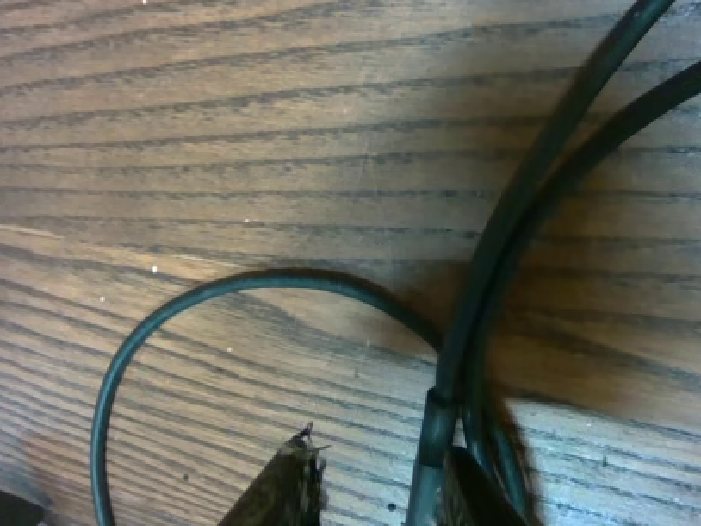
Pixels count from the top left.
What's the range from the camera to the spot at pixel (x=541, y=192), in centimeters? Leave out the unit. 9.8
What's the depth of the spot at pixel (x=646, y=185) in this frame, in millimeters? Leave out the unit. 91
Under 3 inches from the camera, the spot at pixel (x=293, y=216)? No.
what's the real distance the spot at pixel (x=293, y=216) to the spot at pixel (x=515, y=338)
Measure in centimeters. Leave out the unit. 5.1
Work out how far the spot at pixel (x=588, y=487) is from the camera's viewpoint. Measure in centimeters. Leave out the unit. 10.6
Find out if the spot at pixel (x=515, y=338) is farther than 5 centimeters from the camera Yes.
